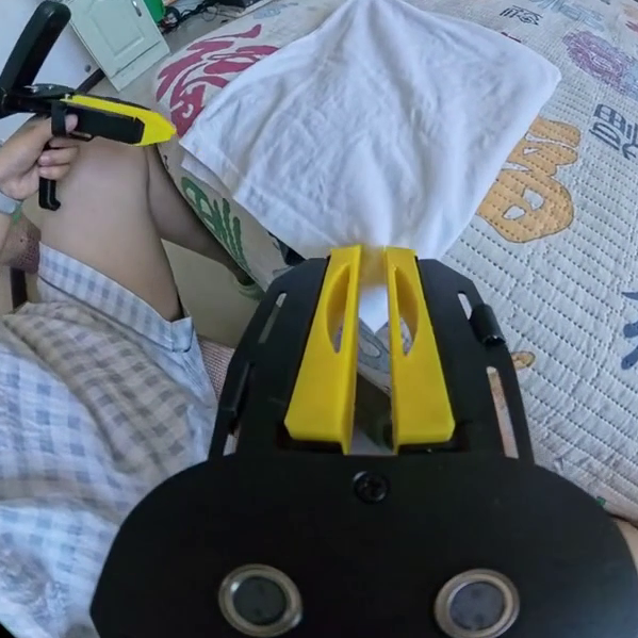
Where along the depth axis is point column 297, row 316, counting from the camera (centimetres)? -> 9.0 cm
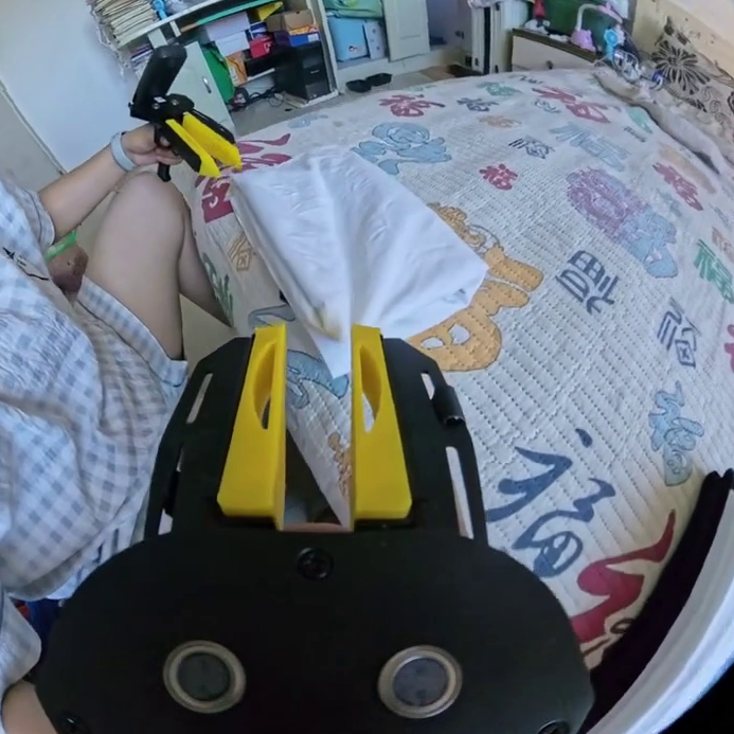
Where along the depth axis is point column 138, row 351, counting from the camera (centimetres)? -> 34.7 cm
